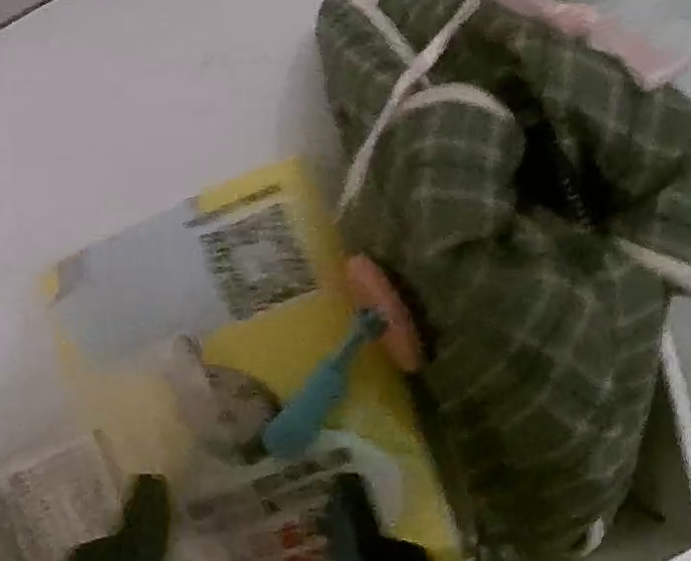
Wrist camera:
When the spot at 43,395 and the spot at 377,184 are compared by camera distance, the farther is the spot at 43,395.
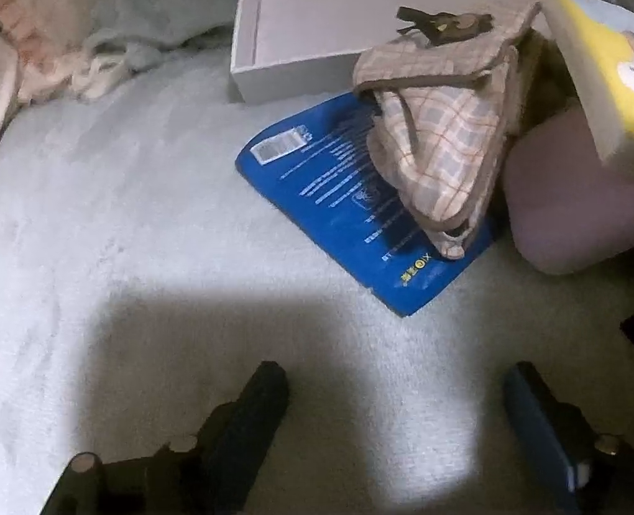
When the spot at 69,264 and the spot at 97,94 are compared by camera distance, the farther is the spot at 97,94.
